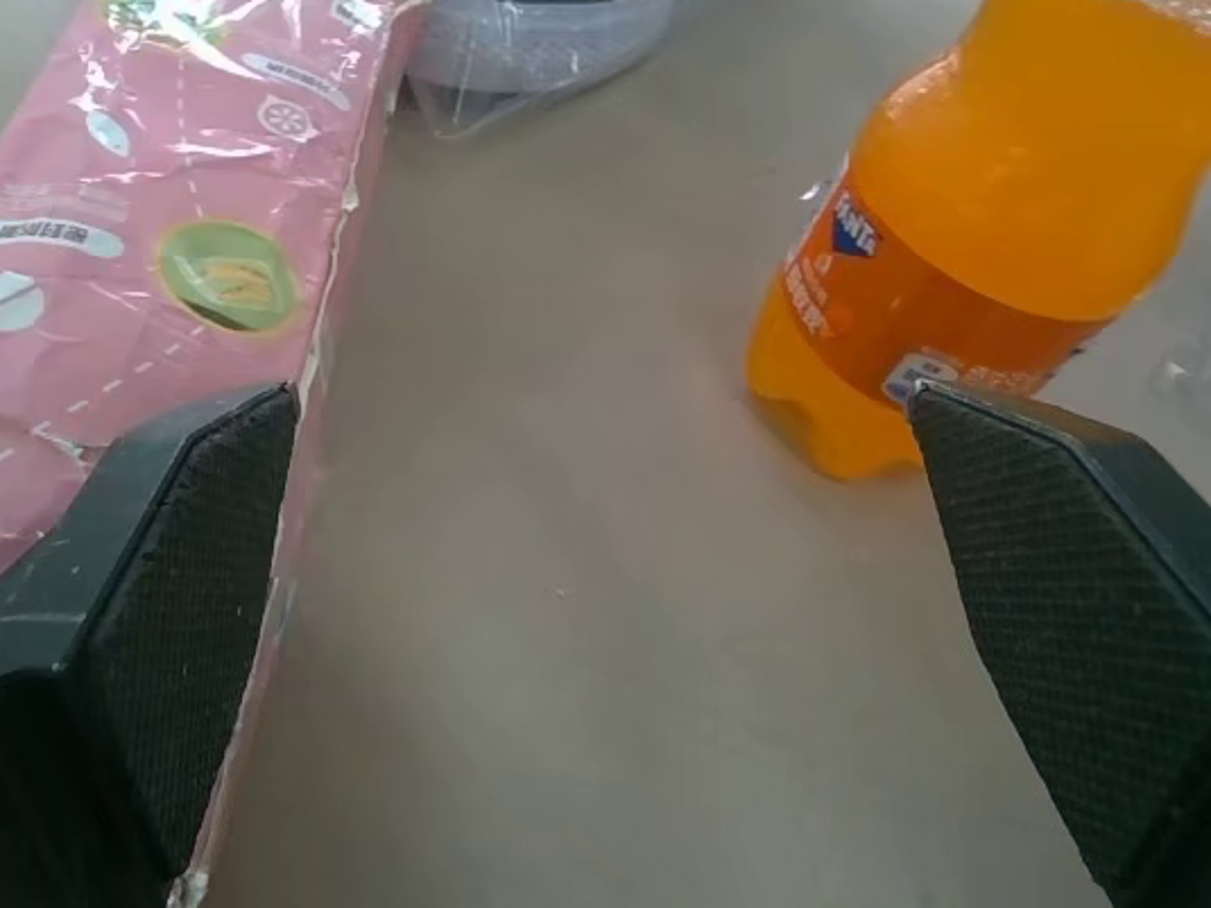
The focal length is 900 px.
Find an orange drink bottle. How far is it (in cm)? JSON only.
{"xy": [1012, 195], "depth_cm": 15.1}
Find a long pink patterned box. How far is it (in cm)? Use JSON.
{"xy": [143, 252], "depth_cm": 13.0}
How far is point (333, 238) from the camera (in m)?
0.146
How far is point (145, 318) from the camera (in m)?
0.123
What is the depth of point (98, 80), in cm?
14.9
